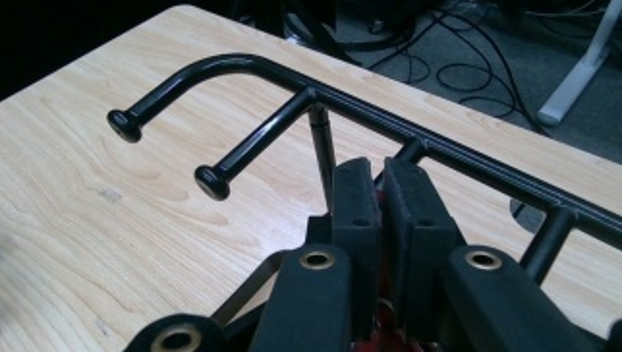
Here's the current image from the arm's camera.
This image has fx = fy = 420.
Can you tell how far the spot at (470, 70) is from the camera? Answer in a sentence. I'd estimate 1.460 m.
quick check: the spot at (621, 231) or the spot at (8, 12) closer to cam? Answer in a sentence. Pretty sure it's the spot at (621, 231).
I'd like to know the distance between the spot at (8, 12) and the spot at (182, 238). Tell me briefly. About 0.823 m apart.
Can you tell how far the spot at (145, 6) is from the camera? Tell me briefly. Around 1.138 m.
